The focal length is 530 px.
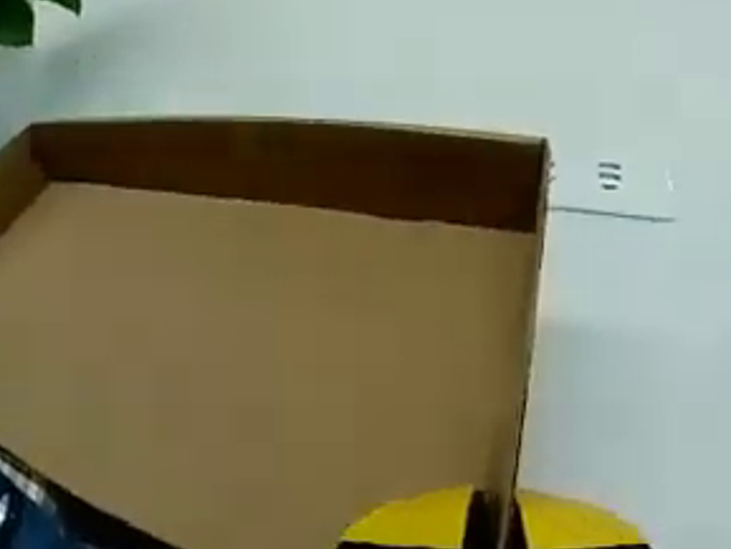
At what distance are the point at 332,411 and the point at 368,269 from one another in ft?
0.18

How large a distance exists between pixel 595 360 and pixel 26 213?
0.31 m

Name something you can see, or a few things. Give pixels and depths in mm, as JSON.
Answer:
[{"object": "lid", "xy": [246, 355], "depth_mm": 174}]

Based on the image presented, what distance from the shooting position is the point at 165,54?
0.53m

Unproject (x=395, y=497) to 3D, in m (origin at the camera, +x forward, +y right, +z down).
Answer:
(0.135, 0.006, 0.060)

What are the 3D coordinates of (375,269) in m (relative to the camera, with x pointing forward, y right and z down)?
(0.189, 0.004, -0.002)

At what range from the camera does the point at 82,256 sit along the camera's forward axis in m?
0.22

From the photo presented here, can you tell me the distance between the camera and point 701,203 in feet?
0.89

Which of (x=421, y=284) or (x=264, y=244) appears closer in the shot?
(x=421, y=284)

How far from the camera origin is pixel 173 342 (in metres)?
0.18

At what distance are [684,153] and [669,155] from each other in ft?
0.04

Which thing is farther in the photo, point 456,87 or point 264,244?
point 456,87

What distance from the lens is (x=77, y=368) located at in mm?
181

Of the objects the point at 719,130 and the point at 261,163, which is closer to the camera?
the point at 261,163

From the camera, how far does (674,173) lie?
0.949 ft

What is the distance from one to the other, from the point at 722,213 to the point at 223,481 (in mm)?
294

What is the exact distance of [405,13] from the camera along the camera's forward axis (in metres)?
0.48

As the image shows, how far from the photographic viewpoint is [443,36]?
1.431ft
